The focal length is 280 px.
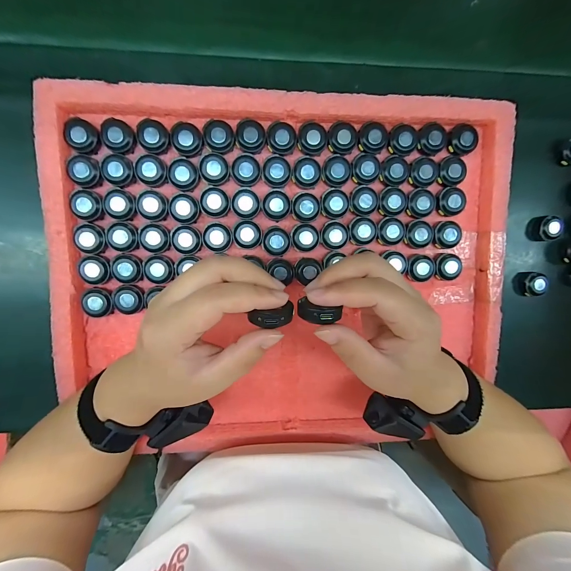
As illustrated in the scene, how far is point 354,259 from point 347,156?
0.523ft

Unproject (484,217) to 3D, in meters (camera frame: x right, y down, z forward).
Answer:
(0.216, -0.074, 0.306)

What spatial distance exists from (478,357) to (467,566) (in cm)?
19.4

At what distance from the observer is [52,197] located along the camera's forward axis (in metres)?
0.252

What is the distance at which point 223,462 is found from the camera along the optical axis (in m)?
0.249

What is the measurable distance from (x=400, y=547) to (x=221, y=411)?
0.191 meters

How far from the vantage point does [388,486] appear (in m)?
0.241

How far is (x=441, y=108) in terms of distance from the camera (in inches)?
10.93

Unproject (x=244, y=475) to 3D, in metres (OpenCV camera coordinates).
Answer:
(-0.034, 0.160, 0.235)

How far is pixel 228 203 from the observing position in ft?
0.905

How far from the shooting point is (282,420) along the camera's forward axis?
1.038 feet

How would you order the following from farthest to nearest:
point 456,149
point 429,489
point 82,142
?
point 429,489, point 456,149, point 82,142

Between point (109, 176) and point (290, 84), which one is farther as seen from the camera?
point (290, 84)

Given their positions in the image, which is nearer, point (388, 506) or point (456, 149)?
point (388, 506)

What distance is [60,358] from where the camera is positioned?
10.62 inches

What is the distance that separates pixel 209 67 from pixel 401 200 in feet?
0.792

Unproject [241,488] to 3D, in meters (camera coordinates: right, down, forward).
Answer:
(-0.035, 0.163, 0.226)

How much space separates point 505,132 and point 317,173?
19.8 cm

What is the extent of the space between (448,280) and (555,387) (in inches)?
12.59

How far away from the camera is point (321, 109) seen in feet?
0.868

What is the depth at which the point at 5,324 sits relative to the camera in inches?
12.91

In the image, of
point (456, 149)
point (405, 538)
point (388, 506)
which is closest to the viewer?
point (405, 538)
